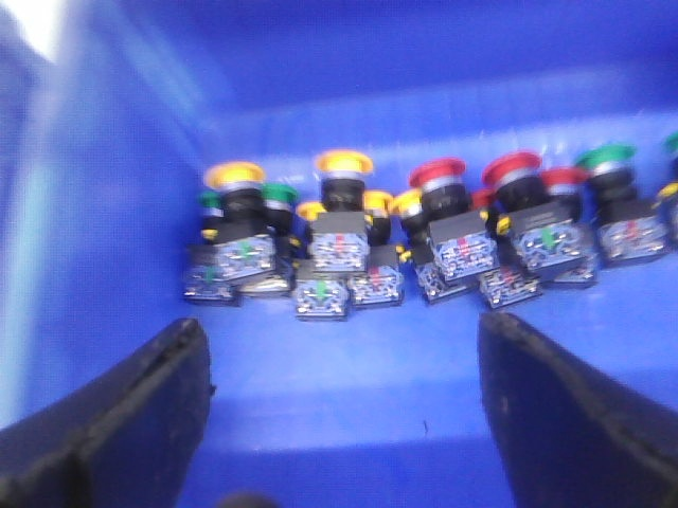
- Pixel (118, 486) is less than 100 mm from camera, true?
[a] Yes [b] No
- [a]
- Please determine whether pixel (60, 218) is closer to the camera than pixel (619, 211).
[a] No [b] Yes
- [b]
- how far away is pixel (149, 239) from the camera in this shot
[a] 87 mm [b] 315 mm [c] 166 mm
- [b]
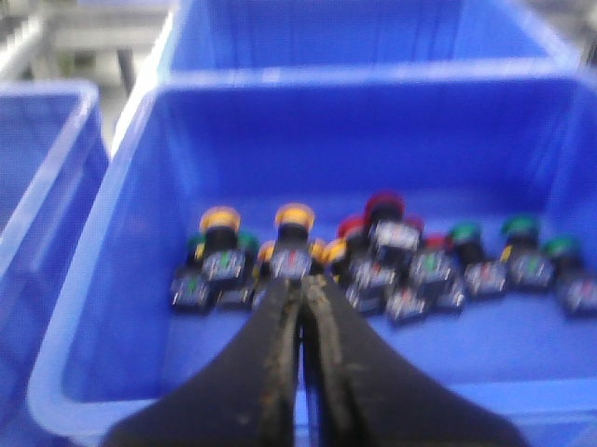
- Pixel (427, 31) is less than 600 mm from camera, true?
[a] Yes [b] No
- [b]
- Please determine whether pixel (369, 148) is closer to the camera than pixel (77, 129).
[a] Yes [b] No
- [b]
- how far away is pixel (311, 390) from the camera in this shot
[a] 171 mm [b] 108 mm
- [b]
